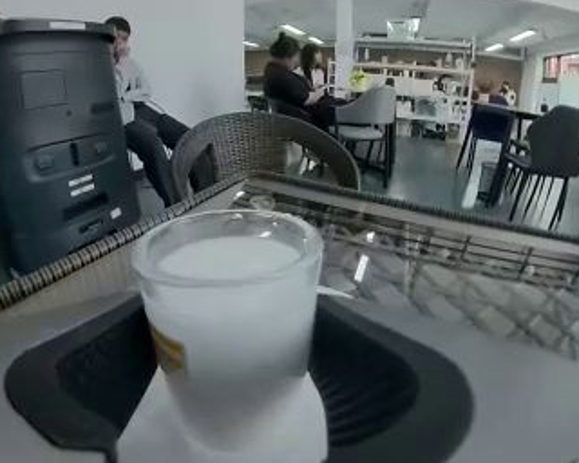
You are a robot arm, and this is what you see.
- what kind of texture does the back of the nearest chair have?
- a woven, wicker-like texture
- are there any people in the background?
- yes, a few people
- Can you see whether pixel x=275, y=44 or pixel x=56, y=250 is farther from the camera?
- Pixel x=275, y=44
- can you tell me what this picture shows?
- a whitish cup held between dark gripper fingers by a glass-topped wicker table, with chairs, shelves and a few people sitting in the room behind it.
